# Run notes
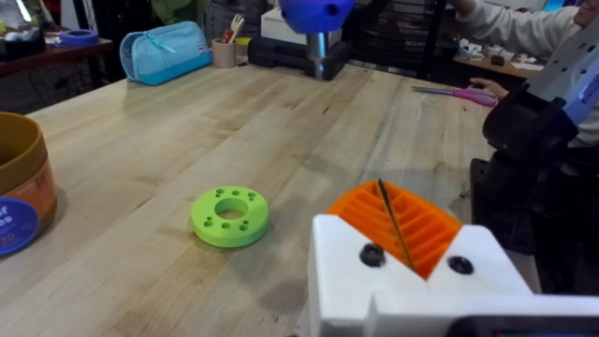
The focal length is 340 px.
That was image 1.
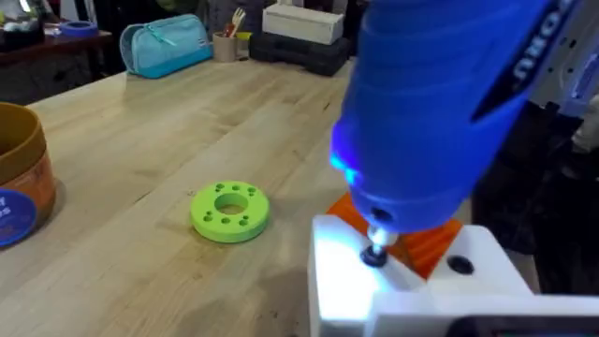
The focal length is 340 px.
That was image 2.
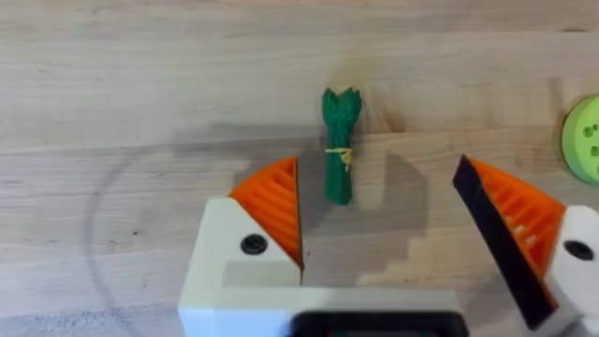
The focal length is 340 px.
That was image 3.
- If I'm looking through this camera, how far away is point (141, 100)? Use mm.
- 200 mm
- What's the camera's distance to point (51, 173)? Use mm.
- 192 mm
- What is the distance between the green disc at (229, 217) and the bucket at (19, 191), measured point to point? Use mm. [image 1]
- 198 mm
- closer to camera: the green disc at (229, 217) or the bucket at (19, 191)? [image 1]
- the bucket
